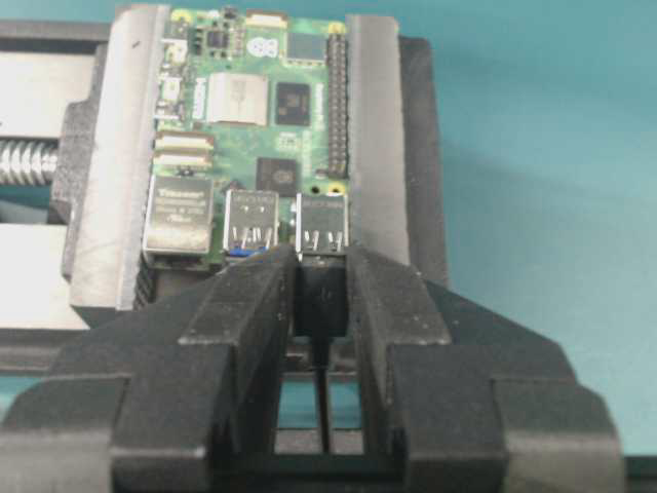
Question: What depth does the camera see the surface at 341,310 at? In millimetres, please. A rough figure will do.
Answer: 168 mm

Question: The surface at 259,63 is how far from the camera? In millimetres, please. A rough figure will do.
Answer: 212 mm

Question: Judging by depth only, is the USB @ 321,292 nearer to the viewer than the surface at 476,347?
Answer: no

Question: Relative to the camera, is the surface at 254,176 farther off than the surface at 549,312?
Answer: no

Question: Taking depth into account, what's the distance between the fixed PCB @ 257,123 and the surface at 476,347? In millimetres, please. A rough figure will do.
Answer: 127 mm

Question: Along the viewing direction, how far away is the fixed PCB @ 257,123? In millimetres, please. A rough figure will do.
Answer: 197 mm

Question: What's the depth of the surface at 98,137 in this frame? In millimetres, please. A rough figure will do.
Answer: 194 mm

Question: Please give distance of the surface at 259,63 from the USB @ 321,292. In millimetres, please. A rough figure will do.
Answer: 85 mm

